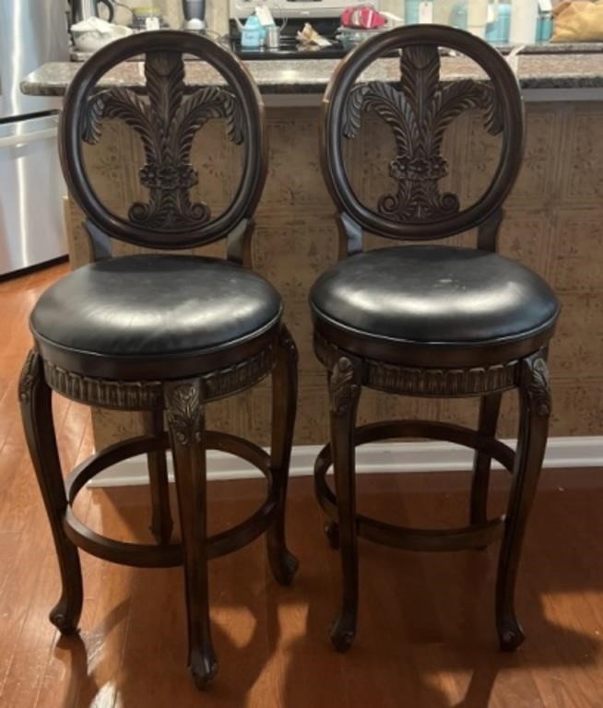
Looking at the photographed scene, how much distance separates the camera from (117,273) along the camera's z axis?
4.98 ft

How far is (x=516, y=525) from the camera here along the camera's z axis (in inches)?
60.4

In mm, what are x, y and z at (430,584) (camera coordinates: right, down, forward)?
(262, 470, 1787)

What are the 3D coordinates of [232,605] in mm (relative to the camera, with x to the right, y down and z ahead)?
(-135, 494, 1727)

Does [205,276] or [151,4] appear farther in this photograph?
[151,4]

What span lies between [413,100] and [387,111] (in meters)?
0.05

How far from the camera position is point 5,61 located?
3.49 m

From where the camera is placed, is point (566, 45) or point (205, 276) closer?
point (205, 276)

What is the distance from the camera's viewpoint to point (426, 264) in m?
1.55

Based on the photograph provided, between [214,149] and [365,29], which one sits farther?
[365,29]

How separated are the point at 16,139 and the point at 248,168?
2310mm

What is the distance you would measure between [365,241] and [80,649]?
104 cm

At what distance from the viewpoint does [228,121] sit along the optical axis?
1.62m

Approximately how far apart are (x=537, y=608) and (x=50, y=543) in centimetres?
103

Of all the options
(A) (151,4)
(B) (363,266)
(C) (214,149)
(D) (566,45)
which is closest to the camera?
(B) (363,266)

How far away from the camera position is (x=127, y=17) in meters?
4.44

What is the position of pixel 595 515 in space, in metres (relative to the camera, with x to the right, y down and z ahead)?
(0.67, 0.37, 2.01)

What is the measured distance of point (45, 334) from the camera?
1367 millimetres

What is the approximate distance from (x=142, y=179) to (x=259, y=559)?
2.69 feet

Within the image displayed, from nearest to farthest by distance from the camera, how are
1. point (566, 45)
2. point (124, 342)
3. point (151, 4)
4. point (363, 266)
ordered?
point (124, 342) < point (363, 266) < point (566, 45) < point (151, 4)

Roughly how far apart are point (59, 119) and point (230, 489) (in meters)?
0.96

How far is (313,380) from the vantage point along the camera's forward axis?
211 cm

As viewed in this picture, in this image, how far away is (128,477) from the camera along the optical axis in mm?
2133
